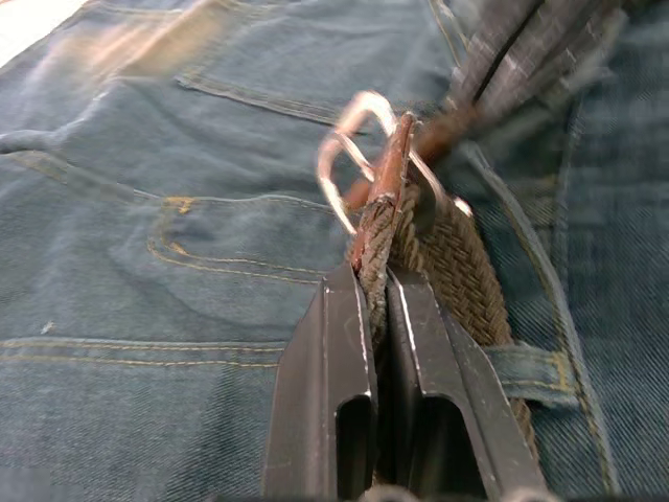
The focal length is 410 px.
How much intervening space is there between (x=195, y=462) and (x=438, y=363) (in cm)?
10.8

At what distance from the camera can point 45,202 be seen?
21.7cm

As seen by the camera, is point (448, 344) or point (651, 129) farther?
point (651, 129)

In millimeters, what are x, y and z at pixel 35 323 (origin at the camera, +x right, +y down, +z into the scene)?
(-136, 34, 184)

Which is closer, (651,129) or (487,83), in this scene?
(487,83)

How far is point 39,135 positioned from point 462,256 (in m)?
0.255

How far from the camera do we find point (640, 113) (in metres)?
0.169

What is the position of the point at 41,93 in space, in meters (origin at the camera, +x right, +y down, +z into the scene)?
(-0.229, -0.121, 0.316)

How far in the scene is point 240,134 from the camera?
0.226 meters

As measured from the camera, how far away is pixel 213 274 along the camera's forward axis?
173 mm

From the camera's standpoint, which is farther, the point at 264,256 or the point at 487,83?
the point at 264,256

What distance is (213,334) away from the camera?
0.158 meters

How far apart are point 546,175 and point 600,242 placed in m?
0.034

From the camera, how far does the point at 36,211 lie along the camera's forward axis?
215 mm

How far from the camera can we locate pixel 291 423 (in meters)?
0.058

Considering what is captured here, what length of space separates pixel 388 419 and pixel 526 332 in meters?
0.077

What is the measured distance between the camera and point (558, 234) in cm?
14.6
